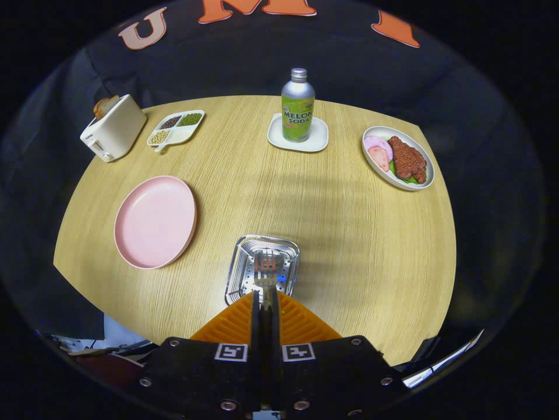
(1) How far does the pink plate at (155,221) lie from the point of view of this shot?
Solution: Roughly 311 mm.
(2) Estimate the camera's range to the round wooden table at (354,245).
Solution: Roughly 301 mm.
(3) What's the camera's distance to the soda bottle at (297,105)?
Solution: Roughly 285 mm.
